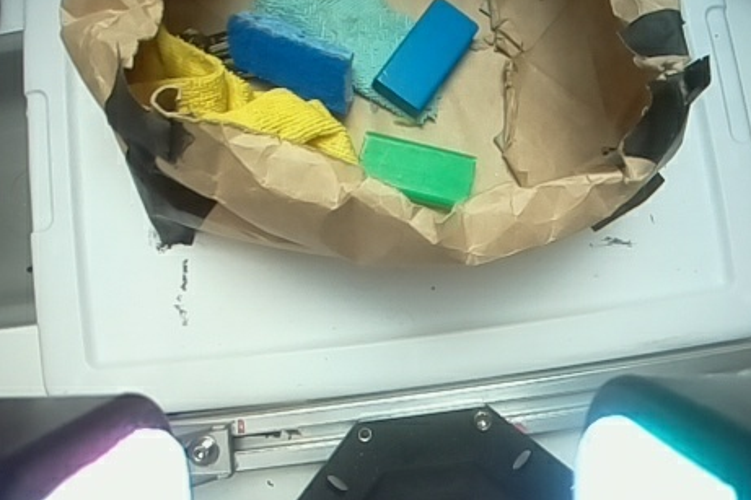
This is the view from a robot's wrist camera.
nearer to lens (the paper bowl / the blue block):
The paper bowl
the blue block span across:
3.0 cm
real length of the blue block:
6.3 cm
